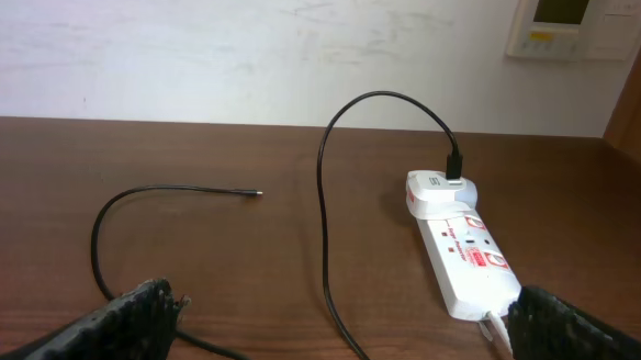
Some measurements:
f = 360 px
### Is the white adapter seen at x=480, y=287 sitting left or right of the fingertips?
right

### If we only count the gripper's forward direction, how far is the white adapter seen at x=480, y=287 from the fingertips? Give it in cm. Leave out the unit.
16.2

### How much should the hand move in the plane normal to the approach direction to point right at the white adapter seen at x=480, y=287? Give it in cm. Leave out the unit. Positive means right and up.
11.2, -14.5

